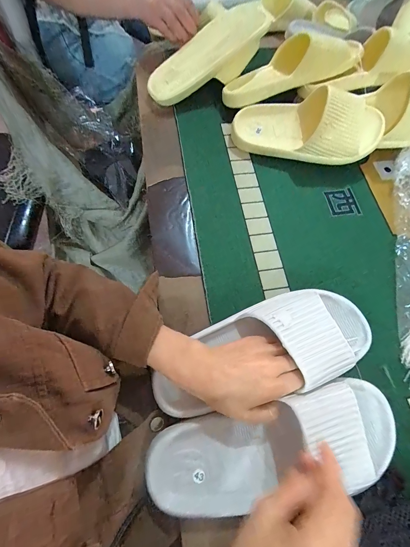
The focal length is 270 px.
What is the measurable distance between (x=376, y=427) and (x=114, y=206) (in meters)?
0.753

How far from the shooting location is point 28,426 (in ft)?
0.565

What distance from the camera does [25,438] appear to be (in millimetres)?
175

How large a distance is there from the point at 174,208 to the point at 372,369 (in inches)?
14.69

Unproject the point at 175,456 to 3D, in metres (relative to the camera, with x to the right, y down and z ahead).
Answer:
(-0.033, 0.206, 0.298)

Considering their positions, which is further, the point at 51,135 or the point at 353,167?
the point at 51,135

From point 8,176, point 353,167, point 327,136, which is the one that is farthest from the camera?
point 8,176

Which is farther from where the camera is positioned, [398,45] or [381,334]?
[398,45]

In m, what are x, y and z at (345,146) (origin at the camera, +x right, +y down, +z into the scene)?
(0.235, -0.213, 0.447)

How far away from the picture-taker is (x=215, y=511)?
0.906ft

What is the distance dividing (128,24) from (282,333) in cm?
91.2

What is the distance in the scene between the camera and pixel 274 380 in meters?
0.279

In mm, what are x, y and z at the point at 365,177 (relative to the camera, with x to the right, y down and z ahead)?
(287, -171, 477)

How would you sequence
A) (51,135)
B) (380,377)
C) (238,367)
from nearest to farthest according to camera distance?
(238,367) < (380,377) < (51,135)

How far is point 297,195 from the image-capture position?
1.499ft

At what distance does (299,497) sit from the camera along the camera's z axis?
8.01 inches

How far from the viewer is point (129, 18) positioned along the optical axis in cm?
70.0

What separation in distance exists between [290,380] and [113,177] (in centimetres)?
74.0

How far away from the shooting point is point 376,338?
0.370 m

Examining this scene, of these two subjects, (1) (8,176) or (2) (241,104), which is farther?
(1) (8,176)

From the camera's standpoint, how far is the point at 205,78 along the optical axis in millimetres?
503

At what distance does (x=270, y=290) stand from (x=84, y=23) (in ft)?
3.419

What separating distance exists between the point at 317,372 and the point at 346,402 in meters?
0.050
